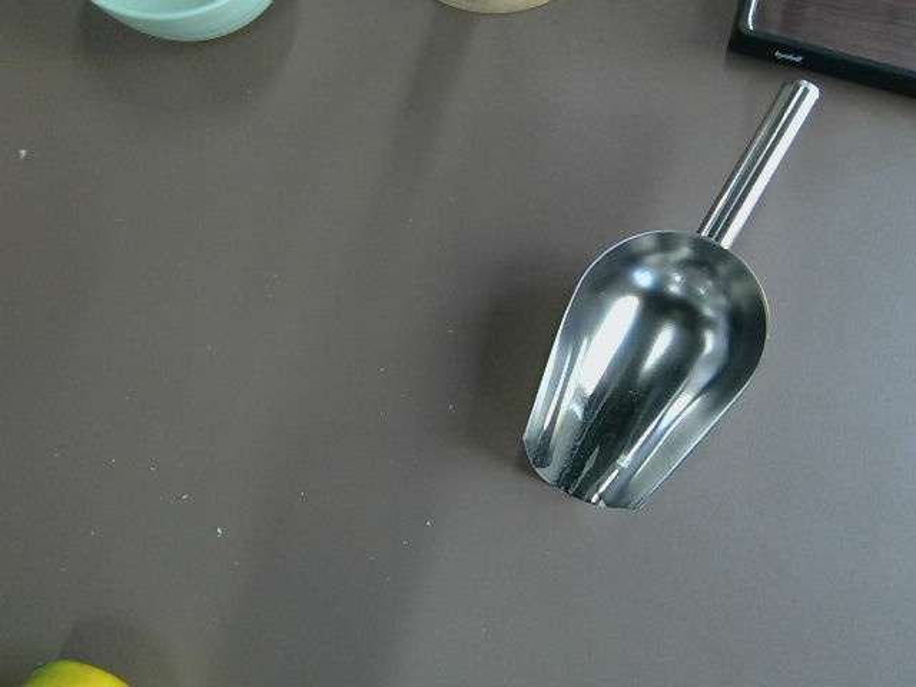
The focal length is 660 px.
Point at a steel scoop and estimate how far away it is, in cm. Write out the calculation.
Location: (660, 342)
Endpoints: (580, 499), (788, 83)
Apparent size = sqrt((788 - 580)^2 + (499 - 83)^2) = 465 px
Physical size: about 23.3 cm
Depth = focal length * physical size / apparent size = 660 * 23.3 / 465 = 33.1 cm
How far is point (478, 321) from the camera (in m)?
0.37
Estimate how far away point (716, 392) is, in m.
0.33
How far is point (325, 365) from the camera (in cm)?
36.8
